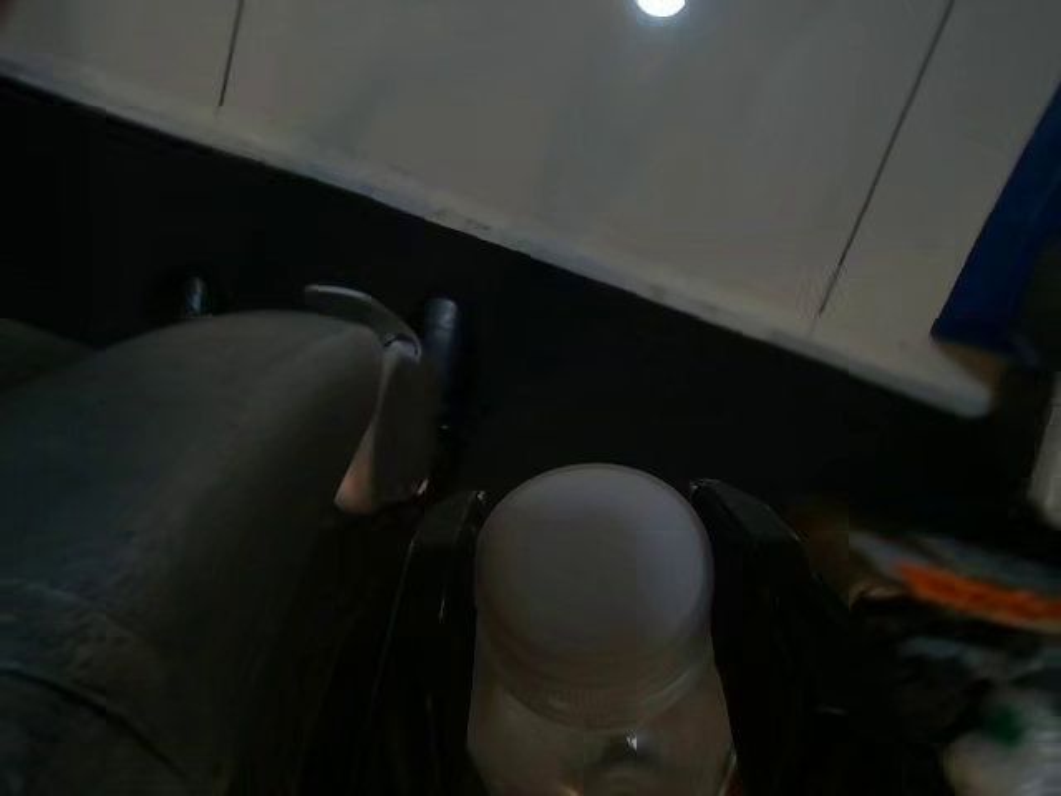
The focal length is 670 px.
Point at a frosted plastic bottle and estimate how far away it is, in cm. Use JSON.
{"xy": [599, 700], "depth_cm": 8.6}
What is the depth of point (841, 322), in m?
0.609
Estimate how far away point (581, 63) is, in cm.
59.5
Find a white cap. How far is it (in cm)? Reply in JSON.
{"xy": [594, 567], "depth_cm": 9.0}
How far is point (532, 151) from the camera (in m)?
0.602
